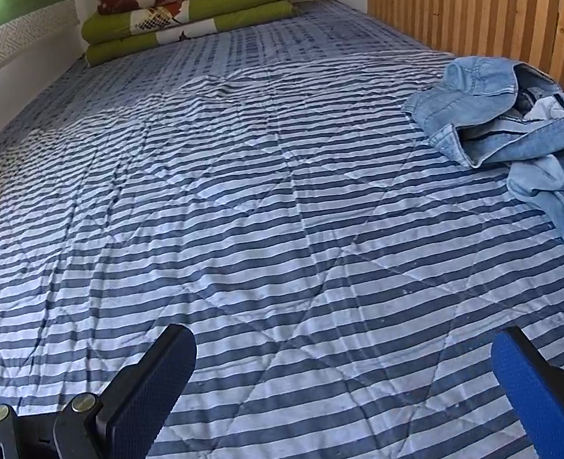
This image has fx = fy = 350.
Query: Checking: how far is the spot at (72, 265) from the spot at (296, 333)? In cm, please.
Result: It comes to 26.2 centimeters.
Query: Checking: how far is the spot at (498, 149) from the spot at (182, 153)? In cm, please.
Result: It comes to 39.3 centimeters.
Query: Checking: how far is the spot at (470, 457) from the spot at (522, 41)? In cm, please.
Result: It comes to 63.1 centimeters.
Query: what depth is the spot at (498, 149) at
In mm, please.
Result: Approximately 307 millimeters.
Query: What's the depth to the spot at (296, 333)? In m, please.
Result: Roughly 0.255 meters.
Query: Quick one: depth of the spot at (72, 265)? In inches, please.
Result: It's roughly 13.4 inches from the lens.
